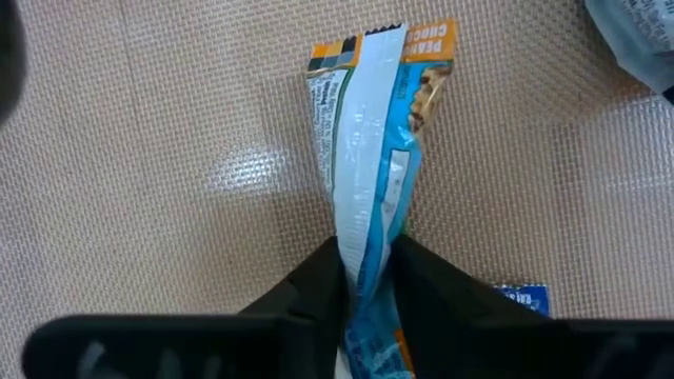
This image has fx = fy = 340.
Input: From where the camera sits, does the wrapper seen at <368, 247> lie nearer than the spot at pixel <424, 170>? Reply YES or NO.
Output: YES.
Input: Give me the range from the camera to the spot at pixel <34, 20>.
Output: 11.4 cm.
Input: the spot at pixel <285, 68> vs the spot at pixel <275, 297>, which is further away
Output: The spot at pixel <285, 68>.
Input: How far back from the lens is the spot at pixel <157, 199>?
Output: 11.8 cm.
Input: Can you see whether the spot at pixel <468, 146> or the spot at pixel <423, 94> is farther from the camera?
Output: The spot at pixel <468, 146>.
